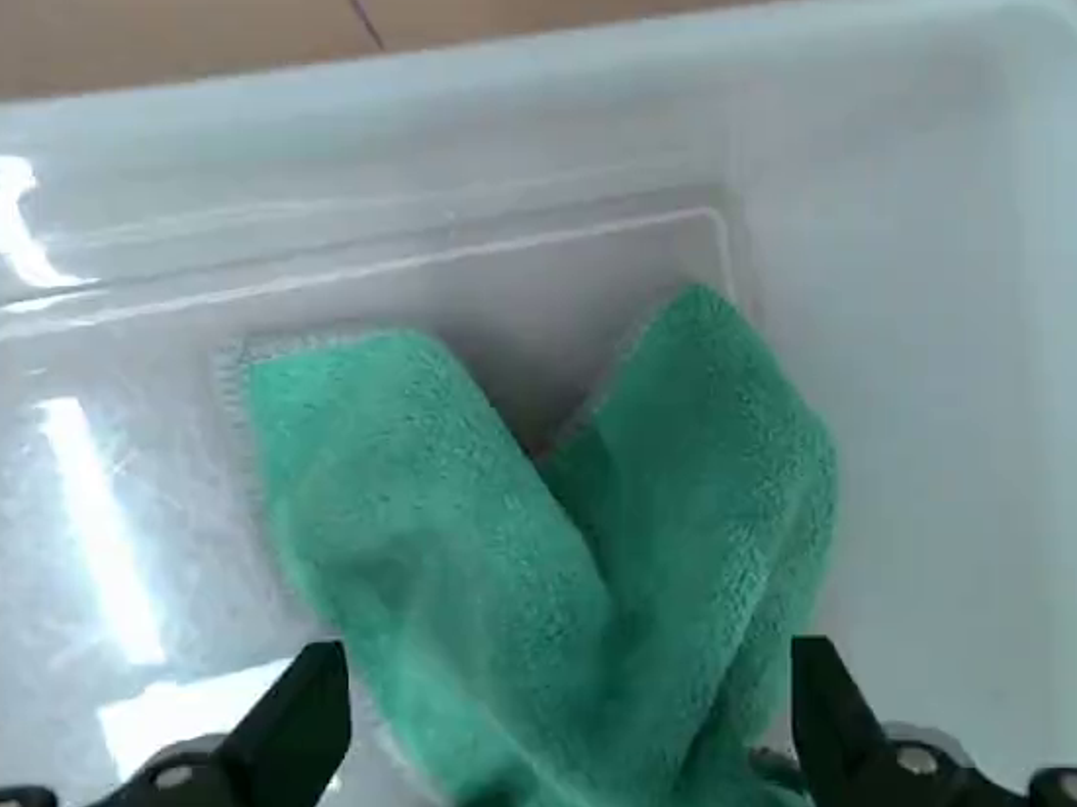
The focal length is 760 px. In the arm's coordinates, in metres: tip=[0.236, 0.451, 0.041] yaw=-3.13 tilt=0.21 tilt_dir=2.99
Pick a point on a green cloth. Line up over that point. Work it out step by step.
Green cloth: pixel (559, 551)
Spot straight below the gripper: (576, 644)
Error right in the picture ≈ -0.003 m
Error up in the picture ≈ 0.022 m
Picture right, in the arm's axes = (cos(yaw), sin(yaw)) = (cos(-3.13), sin(-3.13)) = (-1.000, -0.012)
Picture up, in the arm's axes = (-sin(yaw), cos(yaw)) = (0.012, -1.000)
Move = error right · picture right + error up · picture up = -0.003 · (-1.000, -0.012) + 0.022 · (0.012, -1.000) = (0.003, -0.022) m
Target = tip + move = (0.236, 0.451) + (0.003, -0.022) = (0.239, 0.429) m
Length of the move = √(0.003² + (-0.022)²) = 0.022 m
Lined up before the move (within 0.02 m)? 0.022 ≥ 0.02, so no
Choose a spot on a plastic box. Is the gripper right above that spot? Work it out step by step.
Plastic box: pixel (1005, 396)
Spot straight below the gripper: (576, 644)
Error right in the picture ≈ 0.131 m
Error up in the picture ≈ 0.039 m
Picture right, in the arm's axes = (cos(yaw), sin(yaw)) = (cos(-3.13), sin(-3.13)) = (-1.000, -0.012)
Picture up, in the arm's axes = (-sin(yaw), cos(yaw)) = (0.012, -1.000)
Move = error right · picture right + error up · picture up = 0.131 · (-1.000, -0.012) + 0.039 · (0.012, -1.000) = (-0.131, -0.041) m
Target = tip + move = (0.236, 0.451) + (-0.131, -0.041) = (0.105, 0.410) m
Length of the move = √((-0.131)² + (-0.041)²) = 0.137 m
Lined up (within 0.02 m)? 0.137 ≥ 0.02, so no
